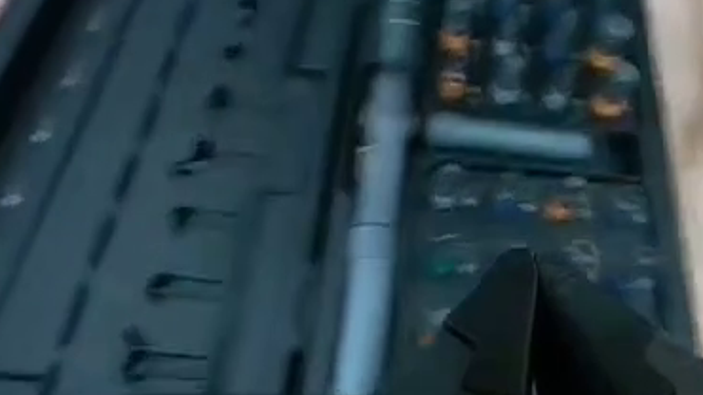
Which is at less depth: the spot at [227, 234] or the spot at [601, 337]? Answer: the spot at [601, 337]
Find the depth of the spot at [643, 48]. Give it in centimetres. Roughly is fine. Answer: 18 cm
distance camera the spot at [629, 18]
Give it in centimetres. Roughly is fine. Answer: 18 cm
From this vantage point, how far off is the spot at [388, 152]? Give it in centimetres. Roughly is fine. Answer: 16 cm
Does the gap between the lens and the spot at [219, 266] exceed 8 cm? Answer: yes
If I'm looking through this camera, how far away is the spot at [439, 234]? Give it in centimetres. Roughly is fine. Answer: 15 cm
